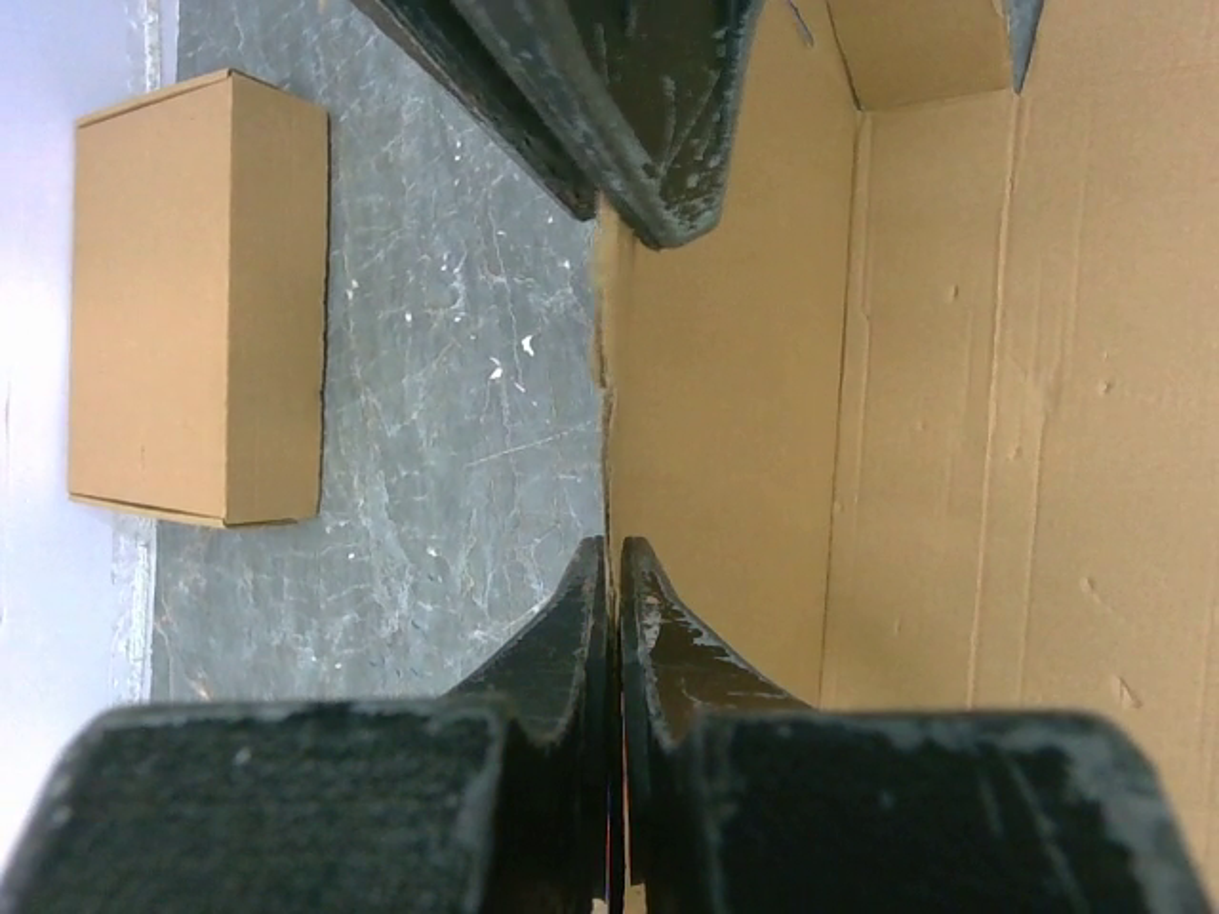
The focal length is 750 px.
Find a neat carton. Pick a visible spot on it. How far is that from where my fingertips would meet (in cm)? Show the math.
Where the fingertips would meet: pixel (609, 552), depth ≈ 14.9 cm
Neat carton: pixel (200, 176), depth ≈ 42.8 cm
Forward = object depth - fingertip depth = 42.8 - 14.9 = 27.9 cm
Right of the fingertips ≈ -24.2 cm
Down from the fingertips ≈ -18.2 cm
Total distance = sqrt(forward^2 + right^2 + down^2) = sqrt(27.9^2 + (-24.2)^2 + (-18.2)^2) = 41.2 cm
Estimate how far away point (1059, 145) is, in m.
0.267
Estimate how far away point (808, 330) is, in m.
0.269
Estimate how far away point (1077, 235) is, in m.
0.264
